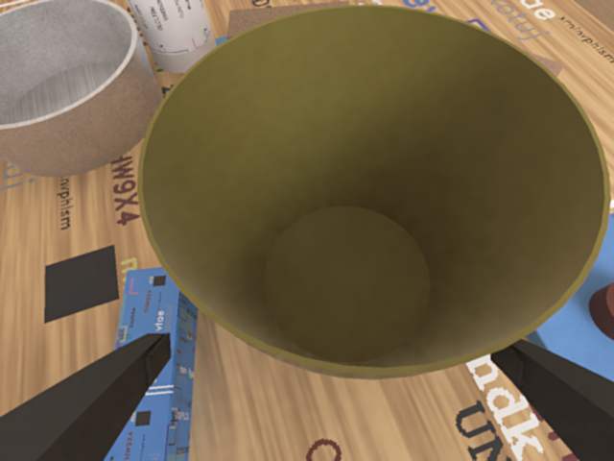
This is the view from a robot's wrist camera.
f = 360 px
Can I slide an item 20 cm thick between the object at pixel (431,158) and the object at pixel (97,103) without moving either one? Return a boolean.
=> False
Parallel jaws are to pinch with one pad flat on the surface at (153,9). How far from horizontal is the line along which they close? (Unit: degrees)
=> Around 0 deg
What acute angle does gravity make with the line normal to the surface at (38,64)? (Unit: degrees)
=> Around 84 deg
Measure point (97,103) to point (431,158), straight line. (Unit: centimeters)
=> Around 18 cm
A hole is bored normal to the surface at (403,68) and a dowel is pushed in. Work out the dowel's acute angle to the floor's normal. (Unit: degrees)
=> Around 84 deg
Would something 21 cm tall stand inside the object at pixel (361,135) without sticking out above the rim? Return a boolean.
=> False
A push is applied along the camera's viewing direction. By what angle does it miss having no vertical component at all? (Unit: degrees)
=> Around 61 deg
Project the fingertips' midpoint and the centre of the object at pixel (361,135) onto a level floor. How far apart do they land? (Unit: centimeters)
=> Around 4 cm
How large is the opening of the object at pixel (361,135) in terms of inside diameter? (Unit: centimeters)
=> Around 12 cm
